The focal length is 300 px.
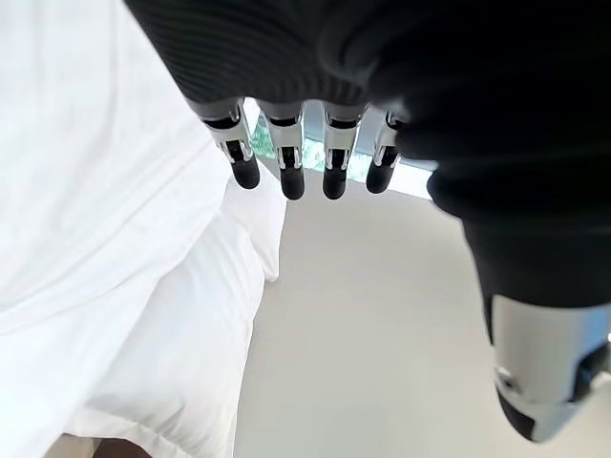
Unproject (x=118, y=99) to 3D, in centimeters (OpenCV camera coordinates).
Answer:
(-22.3, -16.9, 34.6)

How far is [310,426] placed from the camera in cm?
67.6

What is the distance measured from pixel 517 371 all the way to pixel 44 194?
0.38m

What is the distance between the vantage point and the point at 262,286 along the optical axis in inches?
35.24

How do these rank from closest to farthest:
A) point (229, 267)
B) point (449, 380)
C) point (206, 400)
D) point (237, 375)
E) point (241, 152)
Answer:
point (241, 152) → point (206, 400) → point (237, 375) → point (229, 267) → point (449, 380)

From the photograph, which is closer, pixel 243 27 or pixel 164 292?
pixel 243 27

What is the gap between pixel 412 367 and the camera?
823 mm

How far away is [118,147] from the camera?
0.37 meters

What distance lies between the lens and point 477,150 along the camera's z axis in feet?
0.17

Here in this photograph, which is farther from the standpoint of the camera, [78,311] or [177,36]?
[78,311]

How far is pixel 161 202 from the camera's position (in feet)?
1.62

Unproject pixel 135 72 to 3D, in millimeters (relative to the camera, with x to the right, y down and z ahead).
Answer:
(-212, -208, 359)

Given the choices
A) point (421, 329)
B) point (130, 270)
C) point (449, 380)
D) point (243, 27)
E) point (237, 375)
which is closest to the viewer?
point (243, 27)

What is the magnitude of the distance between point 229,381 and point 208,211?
1.251ft

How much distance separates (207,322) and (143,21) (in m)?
0.60

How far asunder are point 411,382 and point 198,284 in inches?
23.59

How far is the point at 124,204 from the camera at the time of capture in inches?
15.81

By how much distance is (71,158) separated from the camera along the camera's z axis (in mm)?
302

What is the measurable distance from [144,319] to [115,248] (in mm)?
159

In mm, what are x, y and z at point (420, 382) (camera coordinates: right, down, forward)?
(288, 362, 798)

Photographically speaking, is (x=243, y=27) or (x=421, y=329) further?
(x=421, y=329)

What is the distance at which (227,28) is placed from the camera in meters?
0.06

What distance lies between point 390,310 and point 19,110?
920 mm
